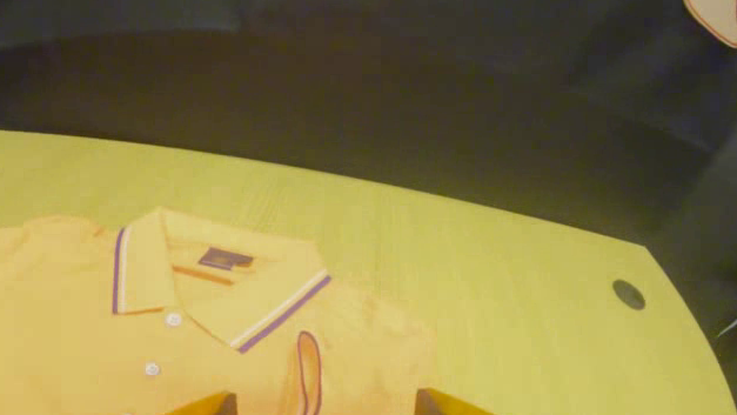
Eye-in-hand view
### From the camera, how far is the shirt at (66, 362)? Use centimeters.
15.6 cm

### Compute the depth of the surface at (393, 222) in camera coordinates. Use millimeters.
395 mm

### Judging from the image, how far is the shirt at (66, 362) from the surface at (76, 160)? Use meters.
0.322 m

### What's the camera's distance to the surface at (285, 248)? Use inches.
12.2 in

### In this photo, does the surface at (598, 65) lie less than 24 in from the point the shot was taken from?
Yes

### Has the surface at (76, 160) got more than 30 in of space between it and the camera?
No

